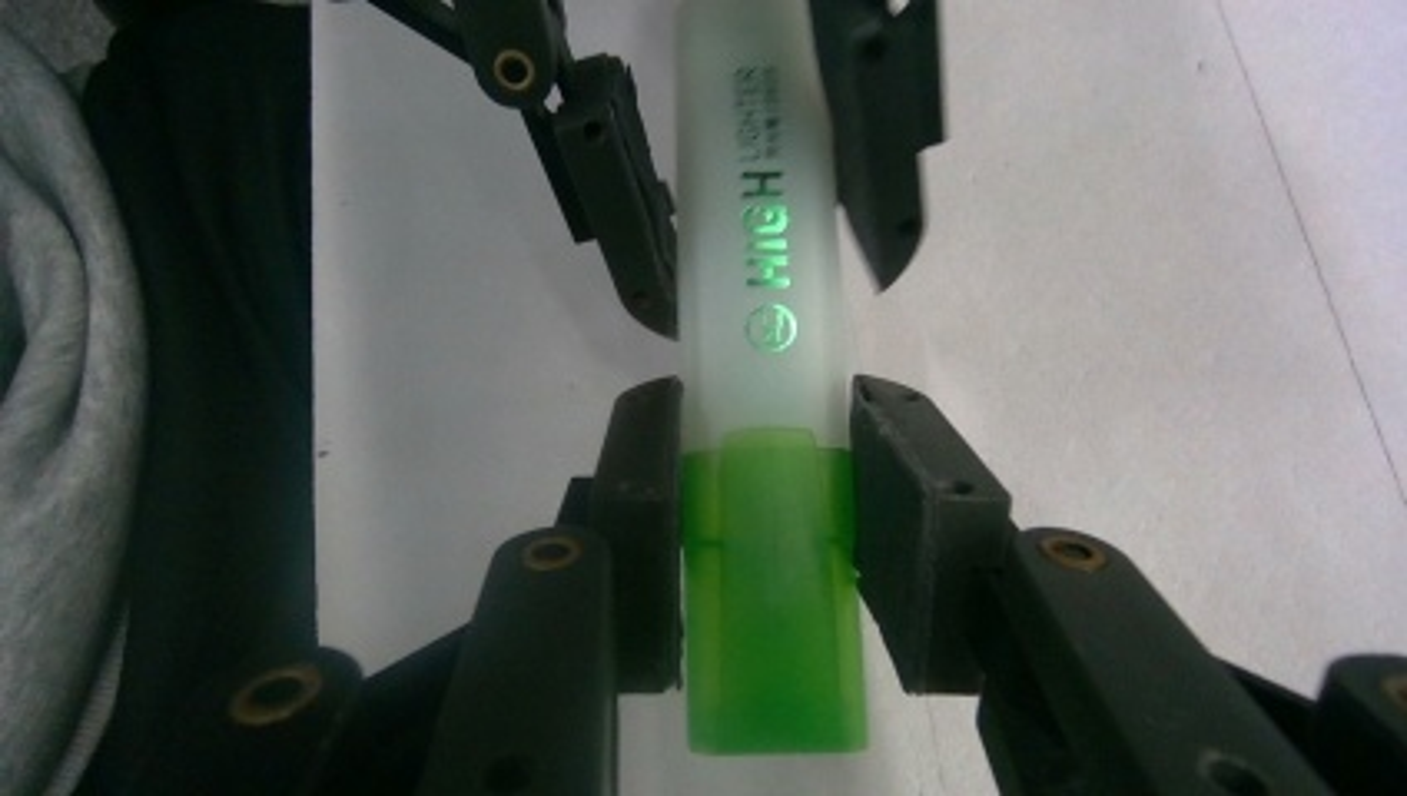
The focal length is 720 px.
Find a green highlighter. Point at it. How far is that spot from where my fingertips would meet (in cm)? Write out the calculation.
Where the fingertips would meet: at (759, 439), depth: about 11.2 cm
Green highlighter: at (774, 678), depth: about 7.8 cm
Ahead = object depth - fingertip depth = 7.8 - 11.2 = -3.4 cm
Right of the fingertips: about -0.1 cm
Down from the fingertips: about 2.4 cm
Total distance = sqrt(ahead^2 + right^2 + down^2) = sqrt((-3.4)^2 + (-0.1)^2 + 2.4^2) = 4.2 cm
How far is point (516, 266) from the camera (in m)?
0.15
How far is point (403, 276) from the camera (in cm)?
14.9
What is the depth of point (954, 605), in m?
0.07
